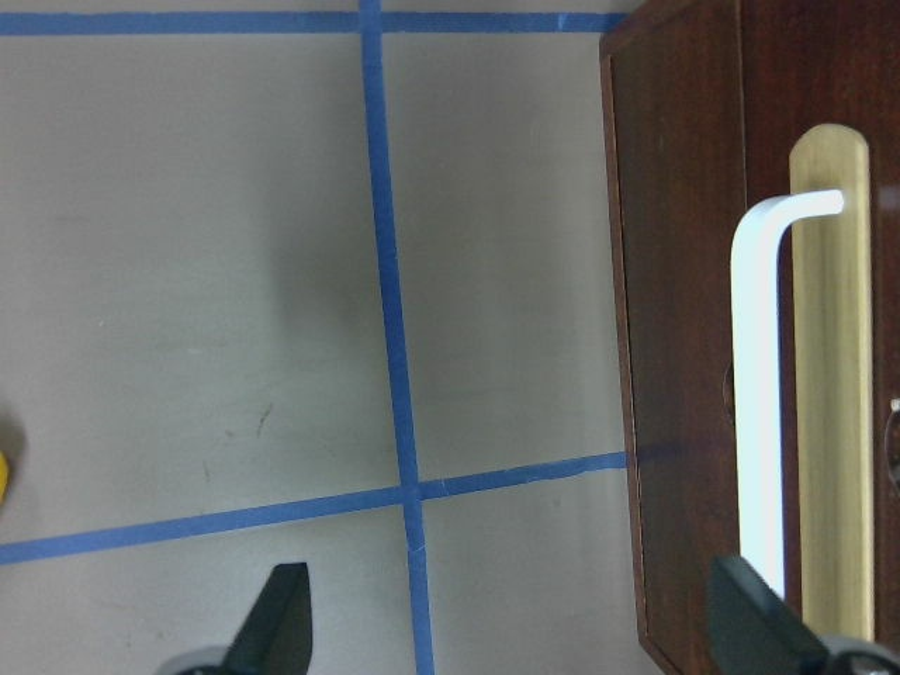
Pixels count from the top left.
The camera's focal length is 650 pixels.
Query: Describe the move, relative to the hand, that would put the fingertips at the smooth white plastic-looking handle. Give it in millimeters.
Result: 81 millimeters right, 88 millimeters up and 45 millimeters forward
